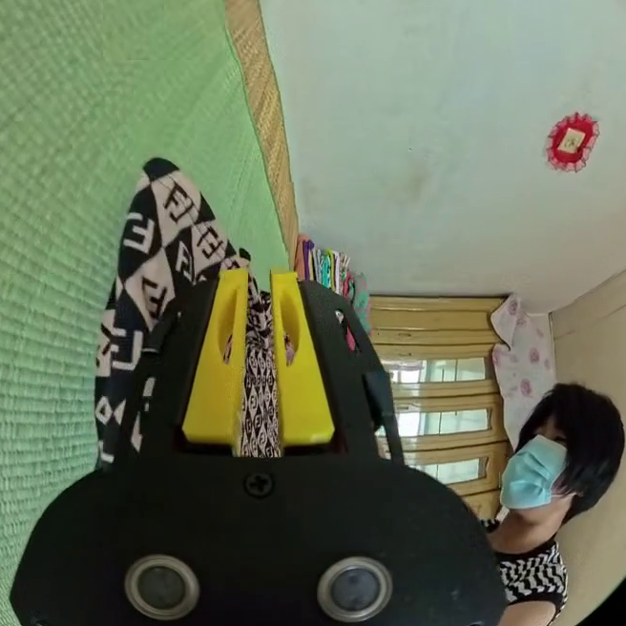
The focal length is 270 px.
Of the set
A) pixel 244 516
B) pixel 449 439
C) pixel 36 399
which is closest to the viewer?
pixel 244 516

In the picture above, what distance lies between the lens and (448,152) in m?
0.686

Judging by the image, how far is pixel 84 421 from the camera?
0.360ft

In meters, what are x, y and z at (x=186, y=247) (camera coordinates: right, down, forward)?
(-0.082, -0.042, 0.160)

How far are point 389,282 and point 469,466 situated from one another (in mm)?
1331

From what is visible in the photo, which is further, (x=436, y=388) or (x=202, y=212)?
(x=436, y=388)

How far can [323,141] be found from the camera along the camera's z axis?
68.1cm

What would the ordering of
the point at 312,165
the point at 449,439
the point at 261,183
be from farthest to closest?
the point at 449,439 > the point at 312,165 > the point at 261,183

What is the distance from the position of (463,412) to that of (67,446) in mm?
1947

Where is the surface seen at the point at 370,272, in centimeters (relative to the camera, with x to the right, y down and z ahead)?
(33.1, -22.3, 151.4)

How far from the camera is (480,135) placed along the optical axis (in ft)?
1.982

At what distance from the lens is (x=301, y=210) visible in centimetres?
99.5

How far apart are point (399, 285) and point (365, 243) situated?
570mm

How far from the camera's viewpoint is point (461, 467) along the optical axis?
1498 mm

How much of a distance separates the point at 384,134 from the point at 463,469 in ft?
6.235

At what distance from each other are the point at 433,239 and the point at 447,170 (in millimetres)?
427

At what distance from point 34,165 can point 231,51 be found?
1.122 feet

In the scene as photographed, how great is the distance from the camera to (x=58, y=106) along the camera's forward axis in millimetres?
64

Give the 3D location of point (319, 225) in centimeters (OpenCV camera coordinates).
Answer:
(3.3, -36.2, 109.4)

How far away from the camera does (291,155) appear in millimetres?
731

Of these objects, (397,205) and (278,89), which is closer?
(278,89)

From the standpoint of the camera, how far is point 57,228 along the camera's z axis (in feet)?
0.282

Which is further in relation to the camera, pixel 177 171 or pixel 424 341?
pixel 424 341
